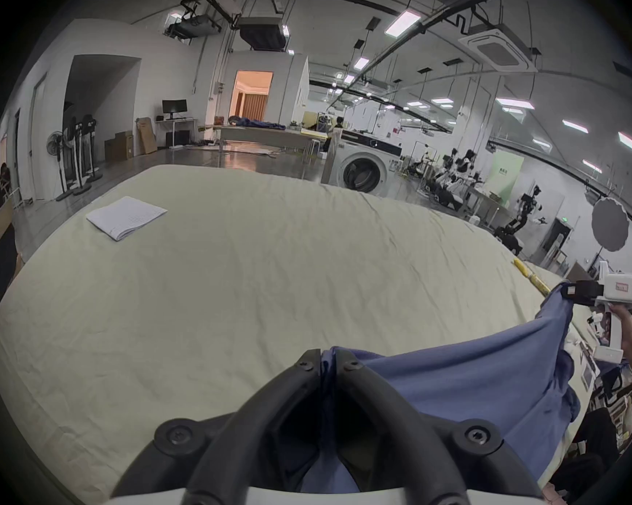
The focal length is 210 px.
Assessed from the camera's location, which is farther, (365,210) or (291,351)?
(365,210)

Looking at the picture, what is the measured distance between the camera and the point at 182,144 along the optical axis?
13.907 feet

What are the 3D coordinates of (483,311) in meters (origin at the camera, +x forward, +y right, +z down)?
(0.373, 0.401, 0.138)

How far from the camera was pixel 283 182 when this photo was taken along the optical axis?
0.790 meters

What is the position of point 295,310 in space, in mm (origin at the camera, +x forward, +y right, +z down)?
(289, -30, 83)

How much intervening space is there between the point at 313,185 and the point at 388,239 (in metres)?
0.427

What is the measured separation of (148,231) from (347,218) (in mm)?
521

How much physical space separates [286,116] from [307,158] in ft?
16.611

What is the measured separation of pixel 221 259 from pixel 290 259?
0.126 meters

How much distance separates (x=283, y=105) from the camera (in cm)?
523.5

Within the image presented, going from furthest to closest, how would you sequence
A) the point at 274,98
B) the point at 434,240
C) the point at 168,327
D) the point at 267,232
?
the point at 274,98 > the point at 434,240 > the point at 267,232 > the point at 168,327

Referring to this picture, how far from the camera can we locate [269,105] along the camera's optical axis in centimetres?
520.4

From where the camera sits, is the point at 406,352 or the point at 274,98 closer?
the point at 406,352

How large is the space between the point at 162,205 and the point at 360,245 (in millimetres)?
524

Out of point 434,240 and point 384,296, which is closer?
point 384,296

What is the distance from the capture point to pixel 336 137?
165.6 centimetres

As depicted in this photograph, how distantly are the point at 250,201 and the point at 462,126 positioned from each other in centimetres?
786.5

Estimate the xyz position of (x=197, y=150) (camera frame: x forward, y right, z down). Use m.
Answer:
(4.196, -2.944, -2.533)

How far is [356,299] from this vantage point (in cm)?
33.4

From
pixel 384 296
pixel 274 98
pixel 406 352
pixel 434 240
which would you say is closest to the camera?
pixel 406 352

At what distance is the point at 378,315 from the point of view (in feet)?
1.029

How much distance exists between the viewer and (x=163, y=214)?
410 millimetres

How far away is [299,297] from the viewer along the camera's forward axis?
31.2 centimetres
